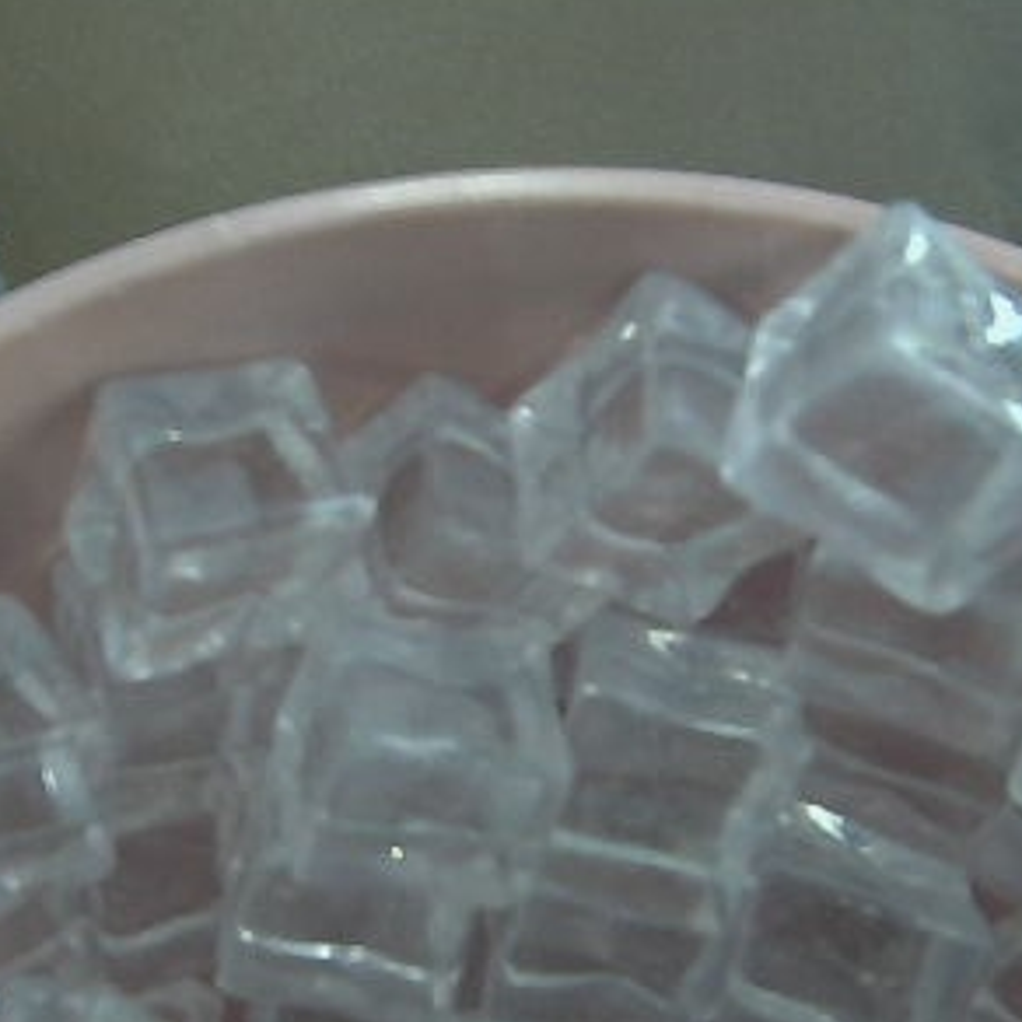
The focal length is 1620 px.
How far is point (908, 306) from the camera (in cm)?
14.0
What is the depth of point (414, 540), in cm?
15.8
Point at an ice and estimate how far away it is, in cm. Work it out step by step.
Position in the image: (922, 404)
Edges: (831, 549), (1008, 292)
Span in the image = sqrt((1008 - 831)^2 + (549 - 292)^2) = 312 px
Physical span ≈ 2.7 cm
Depth = focal length * physical span / span in the image = 1620 * 2.7 / 312 = 14.0 cm
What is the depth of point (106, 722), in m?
0.164
